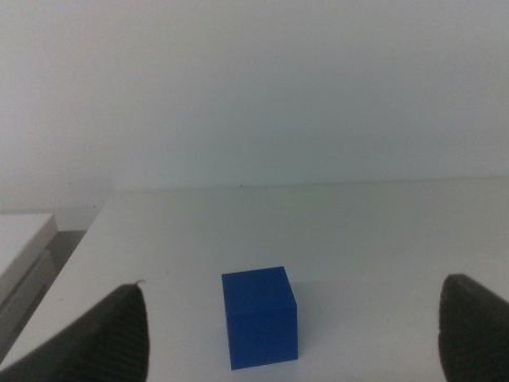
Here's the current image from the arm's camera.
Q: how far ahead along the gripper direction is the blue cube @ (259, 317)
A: 0.175 m
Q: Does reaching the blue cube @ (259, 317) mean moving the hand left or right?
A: left
